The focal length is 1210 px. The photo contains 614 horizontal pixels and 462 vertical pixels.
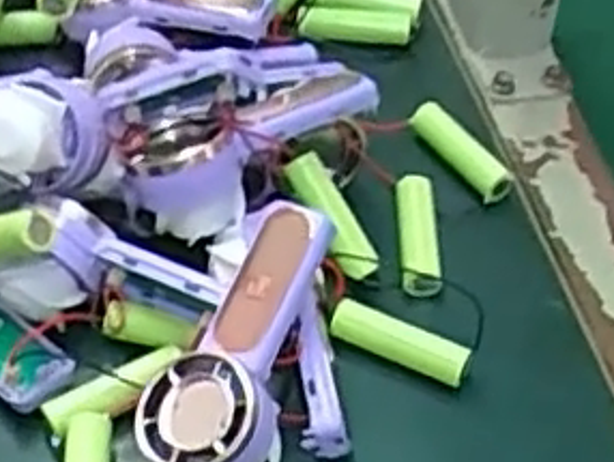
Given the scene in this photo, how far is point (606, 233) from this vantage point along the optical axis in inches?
19.01

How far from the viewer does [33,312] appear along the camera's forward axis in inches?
16.83

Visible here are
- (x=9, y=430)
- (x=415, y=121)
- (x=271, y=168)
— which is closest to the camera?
(x=9, y=430)

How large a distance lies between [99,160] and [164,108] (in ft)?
0.100

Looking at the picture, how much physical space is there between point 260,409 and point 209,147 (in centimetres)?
10.0

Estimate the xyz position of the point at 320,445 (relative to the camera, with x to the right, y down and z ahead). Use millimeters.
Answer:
(5, 71, 396)

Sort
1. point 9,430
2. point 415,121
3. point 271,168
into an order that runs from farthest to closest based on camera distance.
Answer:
point 415,121 → point 271,168 → point 9,430

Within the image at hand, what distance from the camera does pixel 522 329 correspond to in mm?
444

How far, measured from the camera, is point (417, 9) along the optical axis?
55.4cm

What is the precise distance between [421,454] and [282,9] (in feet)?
0.776

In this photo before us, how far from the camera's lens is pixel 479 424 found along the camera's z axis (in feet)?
1.371

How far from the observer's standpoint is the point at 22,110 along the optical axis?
417 millimetres

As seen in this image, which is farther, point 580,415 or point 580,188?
point 580,188

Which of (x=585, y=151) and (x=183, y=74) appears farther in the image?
(x=585, y=151)

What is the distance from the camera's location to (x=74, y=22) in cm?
51.5

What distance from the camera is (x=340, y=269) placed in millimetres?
427

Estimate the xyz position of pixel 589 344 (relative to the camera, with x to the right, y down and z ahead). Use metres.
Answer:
(0.104, 0.042, 0.441)

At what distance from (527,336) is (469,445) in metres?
0.054

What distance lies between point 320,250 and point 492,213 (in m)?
0.108

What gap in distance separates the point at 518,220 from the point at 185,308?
0.142m

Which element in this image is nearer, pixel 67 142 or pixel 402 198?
pixel 67 142

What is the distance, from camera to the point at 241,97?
0.438m

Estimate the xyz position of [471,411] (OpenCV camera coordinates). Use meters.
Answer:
(0.058, 0.064, 0.422)
